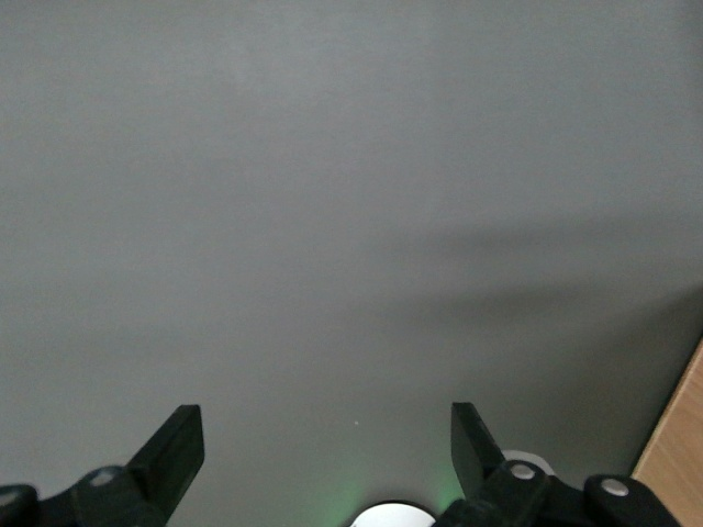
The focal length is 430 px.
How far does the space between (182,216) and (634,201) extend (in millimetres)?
529

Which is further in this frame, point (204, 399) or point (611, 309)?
point (204, 399)

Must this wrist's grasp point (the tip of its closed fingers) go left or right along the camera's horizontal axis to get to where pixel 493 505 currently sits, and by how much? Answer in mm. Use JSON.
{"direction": "right", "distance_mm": 41}

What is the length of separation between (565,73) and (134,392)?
0.69 metres

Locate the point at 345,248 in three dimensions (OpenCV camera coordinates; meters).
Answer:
(-0.011, -0.025, 0.523)

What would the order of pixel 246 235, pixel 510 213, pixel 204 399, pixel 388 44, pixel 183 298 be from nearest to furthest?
pixel 388 44 → pixel 510 213 → pixel 246 235 → pixel 183 298 → pixel 204 399

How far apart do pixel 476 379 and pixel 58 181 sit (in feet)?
1.93

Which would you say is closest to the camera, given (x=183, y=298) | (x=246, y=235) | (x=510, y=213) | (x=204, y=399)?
(x=510, y=213)

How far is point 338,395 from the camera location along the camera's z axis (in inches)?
23.23

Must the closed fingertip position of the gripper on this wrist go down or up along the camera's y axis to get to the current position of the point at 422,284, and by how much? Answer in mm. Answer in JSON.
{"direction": "up", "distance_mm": 33}

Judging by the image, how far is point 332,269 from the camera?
0.53 metres

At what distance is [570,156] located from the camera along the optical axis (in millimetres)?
464

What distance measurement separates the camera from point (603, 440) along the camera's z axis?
22.55 inches

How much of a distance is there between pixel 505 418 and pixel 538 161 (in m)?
0.34

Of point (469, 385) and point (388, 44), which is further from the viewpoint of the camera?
point (469, 385)

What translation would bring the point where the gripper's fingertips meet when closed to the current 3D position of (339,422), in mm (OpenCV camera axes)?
(-9, 165, 441)

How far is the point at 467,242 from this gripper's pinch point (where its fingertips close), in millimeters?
381

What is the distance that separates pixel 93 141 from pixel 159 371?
316mm

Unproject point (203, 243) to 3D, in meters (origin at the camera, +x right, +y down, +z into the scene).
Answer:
(-0.191, -0.033, 0.538)

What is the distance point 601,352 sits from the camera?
532 millimetres

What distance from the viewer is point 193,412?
14.3cm

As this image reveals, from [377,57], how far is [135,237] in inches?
14.46

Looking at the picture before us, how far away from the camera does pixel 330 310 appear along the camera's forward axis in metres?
0.55

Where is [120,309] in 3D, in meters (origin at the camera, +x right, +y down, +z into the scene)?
(-0.319, 0.054, 0.576)

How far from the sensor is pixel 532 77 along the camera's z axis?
44.4cm

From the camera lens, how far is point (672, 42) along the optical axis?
1.387 ft

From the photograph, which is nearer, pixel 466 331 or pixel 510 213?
pixel 510 213
